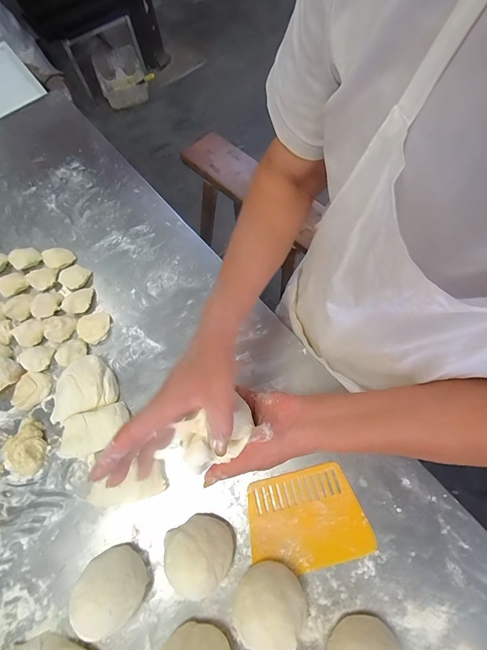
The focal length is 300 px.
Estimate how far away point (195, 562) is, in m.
0.36
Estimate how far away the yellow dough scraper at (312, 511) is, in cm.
41.9
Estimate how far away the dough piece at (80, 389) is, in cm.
48.8
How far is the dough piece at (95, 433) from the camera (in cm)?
46.4
